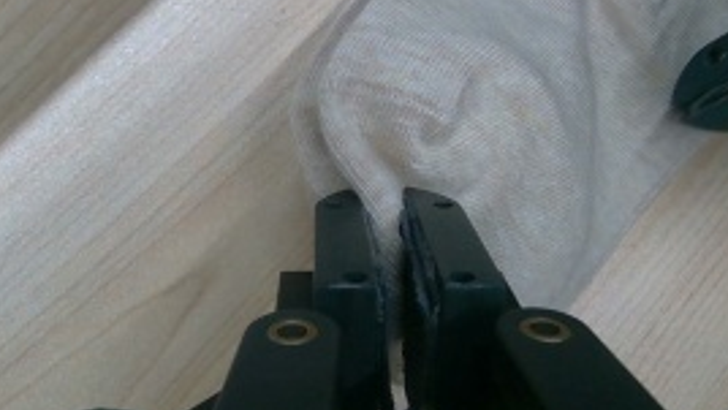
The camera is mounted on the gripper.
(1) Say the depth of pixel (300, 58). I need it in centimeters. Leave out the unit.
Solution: 13.6
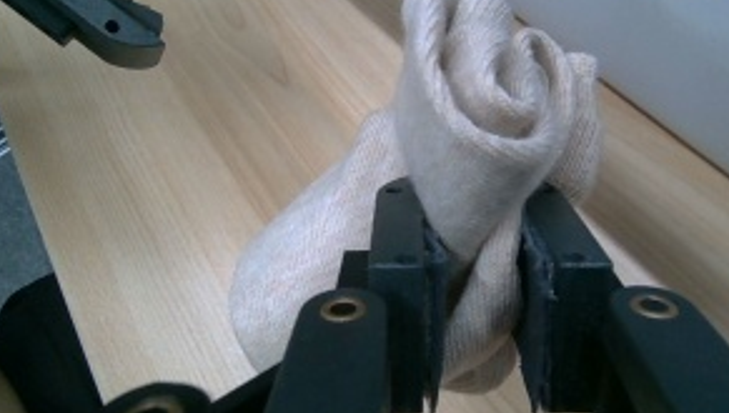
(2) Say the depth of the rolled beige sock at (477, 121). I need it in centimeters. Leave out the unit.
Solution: 7.3
